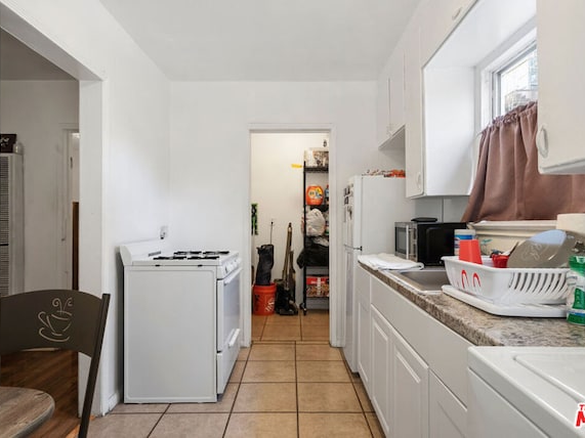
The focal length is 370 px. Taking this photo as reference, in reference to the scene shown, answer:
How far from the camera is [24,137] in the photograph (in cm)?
335

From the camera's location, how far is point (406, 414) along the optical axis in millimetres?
1484

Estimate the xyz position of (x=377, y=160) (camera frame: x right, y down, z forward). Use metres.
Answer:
(0.79, -0.54, 3.39)

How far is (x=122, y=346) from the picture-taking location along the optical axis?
2.48m

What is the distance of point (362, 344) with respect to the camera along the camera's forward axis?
8.08 feet

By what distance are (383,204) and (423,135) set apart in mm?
648

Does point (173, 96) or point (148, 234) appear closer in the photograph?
point (148, 234)

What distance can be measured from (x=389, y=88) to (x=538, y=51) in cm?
196

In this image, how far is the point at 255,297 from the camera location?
4528 millimetres

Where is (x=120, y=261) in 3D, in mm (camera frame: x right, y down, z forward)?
(-1133, 280, 2435)

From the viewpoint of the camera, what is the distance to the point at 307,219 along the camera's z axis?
4.55 metres

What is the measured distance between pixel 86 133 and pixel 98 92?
0.84 feet

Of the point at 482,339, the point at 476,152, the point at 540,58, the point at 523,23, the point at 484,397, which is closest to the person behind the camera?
the point at 484,397

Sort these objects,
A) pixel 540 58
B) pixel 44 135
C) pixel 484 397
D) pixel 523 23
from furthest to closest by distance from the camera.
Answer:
pixel 44 135, pixel 523 23, pixel 540 58, pixel 484 397

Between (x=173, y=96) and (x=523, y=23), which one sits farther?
(x=173, y=96)

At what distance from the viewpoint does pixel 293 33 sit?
257 centimetres

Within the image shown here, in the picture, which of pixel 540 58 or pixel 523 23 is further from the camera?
pixel 523 23

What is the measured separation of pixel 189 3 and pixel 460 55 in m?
1.62

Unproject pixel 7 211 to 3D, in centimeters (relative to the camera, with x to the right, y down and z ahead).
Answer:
(-247, -7, 322)

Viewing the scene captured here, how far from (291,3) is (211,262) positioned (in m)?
1.67

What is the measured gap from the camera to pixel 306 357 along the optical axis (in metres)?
3.09

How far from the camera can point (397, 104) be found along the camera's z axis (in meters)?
2.74

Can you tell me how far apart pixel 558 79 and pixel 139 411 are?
2.61 m
